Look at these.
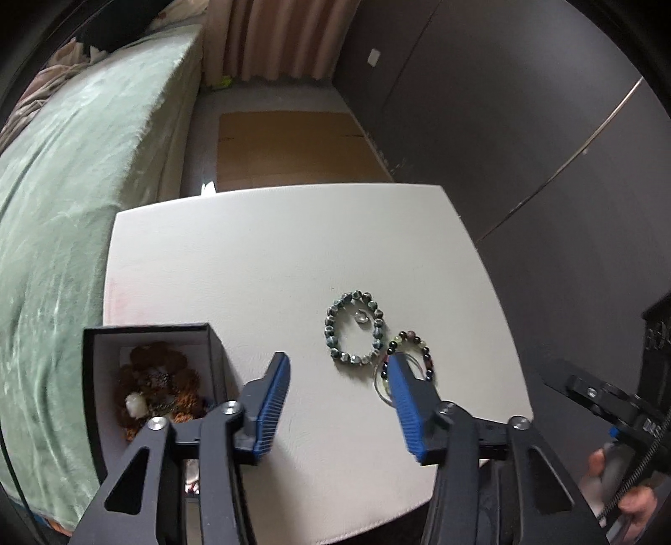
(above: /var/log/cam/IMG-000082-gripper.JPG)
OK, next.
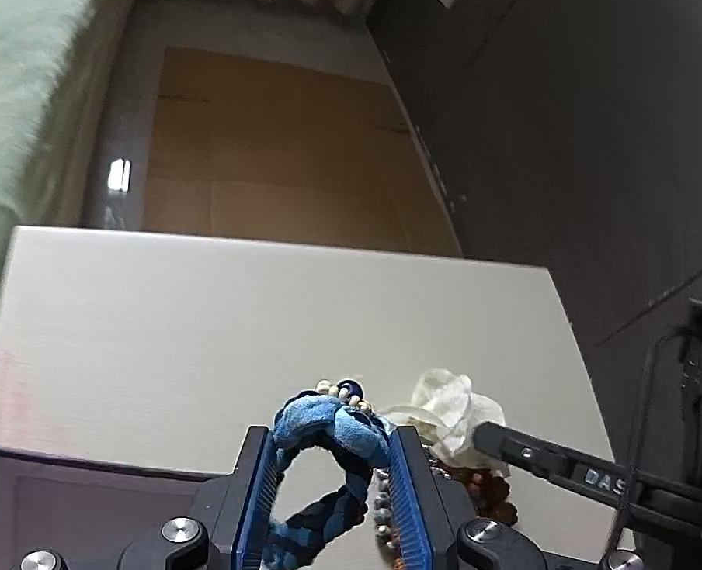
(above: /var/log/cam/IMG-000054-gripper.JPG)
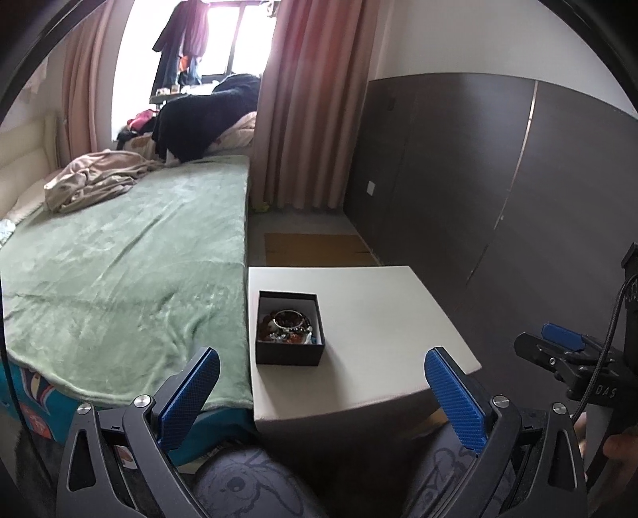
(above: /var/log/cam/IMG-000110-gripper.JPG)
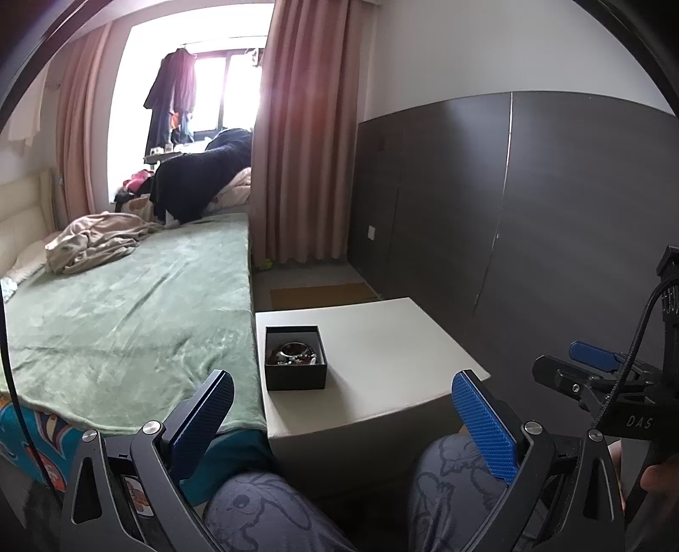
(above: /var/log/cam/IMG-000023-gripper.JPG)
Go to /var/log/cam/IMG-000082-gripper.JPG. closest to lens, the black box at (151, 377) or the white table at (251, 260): the black box
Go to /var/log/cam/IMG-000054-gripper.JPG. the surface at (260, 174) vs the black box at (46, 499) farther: the surface at (260, 174)
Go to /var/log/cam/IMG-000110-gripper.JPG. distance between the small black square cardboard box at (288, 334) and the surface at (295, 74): 1690 mm
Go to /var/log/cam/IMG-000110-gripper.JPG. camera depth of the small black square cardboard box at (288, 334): 387 mm
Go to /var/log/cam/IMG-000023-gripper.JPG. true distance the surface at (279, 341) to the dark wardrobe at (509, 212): 810 mm
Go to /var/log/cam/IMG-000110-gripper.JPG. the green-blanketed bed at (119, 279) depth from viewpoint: 441 mm
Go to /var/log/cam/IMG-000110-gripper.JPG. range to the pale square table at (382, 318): 498 mm
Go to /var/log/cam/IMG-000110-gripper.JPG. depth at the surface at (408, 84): 1036 mm
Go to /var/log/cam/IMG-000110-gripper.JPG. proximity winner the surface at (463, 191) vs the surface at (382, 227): the surface at (463, 191)
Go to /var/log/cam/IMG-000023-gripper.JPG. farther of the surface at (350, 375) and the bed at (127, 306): the bed at (127, 306)
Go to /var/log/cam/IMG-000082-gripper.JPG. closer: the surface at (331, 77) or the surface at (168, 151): the surface at (168, 151)
